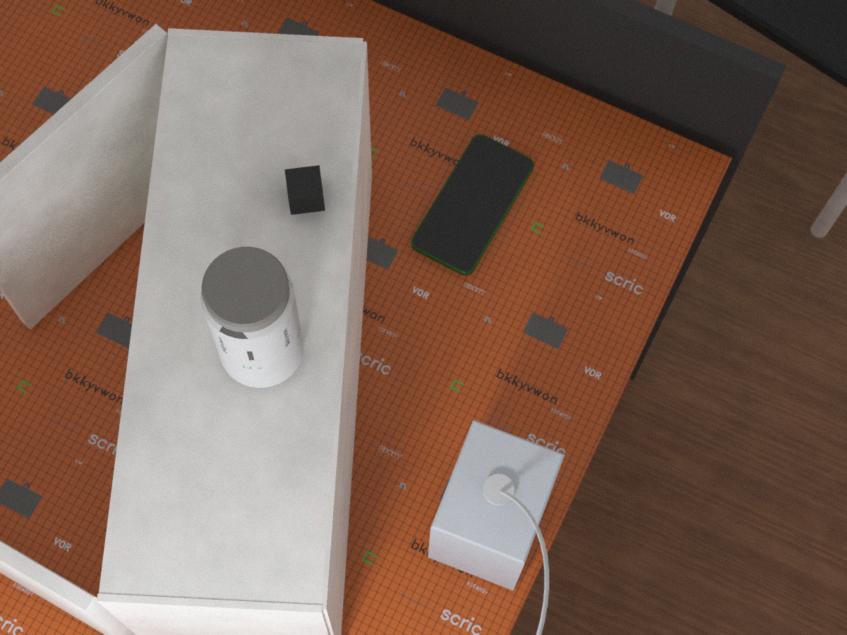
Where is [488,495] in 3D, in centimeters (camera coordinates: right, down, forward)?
(5.9, 16.1, 133.5)

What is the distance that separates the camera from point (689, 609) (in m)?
2.281

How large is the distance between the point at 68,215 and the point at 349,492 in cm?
38.2

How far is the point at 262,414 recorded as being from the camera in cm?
122.0

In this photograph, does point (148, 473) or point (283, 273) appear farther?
point (148, 473)

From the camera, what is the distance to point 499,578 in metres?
1.421

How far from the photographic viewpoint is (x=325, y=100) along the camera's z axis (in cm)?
132.1

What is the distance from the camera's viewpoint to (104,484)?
58.41 inches

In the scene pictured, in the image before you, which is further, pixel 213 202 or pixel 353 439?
pixel 353 439

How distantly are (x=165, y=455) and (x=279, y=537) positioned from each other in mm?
117

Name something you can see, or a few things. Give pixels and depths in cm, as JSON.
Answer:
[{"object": "phone", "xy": [472, 204], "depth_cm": 158.6}]

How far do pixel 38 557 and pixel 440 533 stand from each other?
0.413 meters

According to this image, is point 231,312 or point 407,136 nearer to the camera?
point 231,312

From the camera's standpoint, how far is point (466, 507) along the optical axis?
1.336m

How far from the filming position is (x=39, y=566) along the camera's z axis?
1174 millimetres

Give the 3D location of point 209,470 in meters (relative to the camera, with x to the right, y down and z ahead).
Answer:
(-0.174, 0.124, 1.203)

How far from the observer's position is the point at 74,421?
1.505 meters

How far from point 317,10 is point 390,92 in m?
0.133
